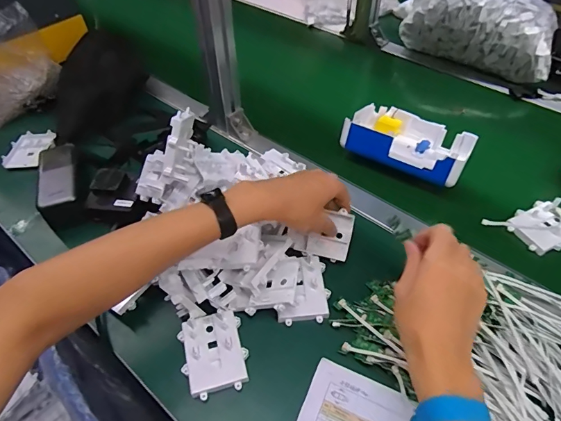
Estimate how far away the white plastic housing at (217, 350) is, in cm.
43.8
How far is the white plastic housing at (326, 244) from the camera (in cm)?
49.6
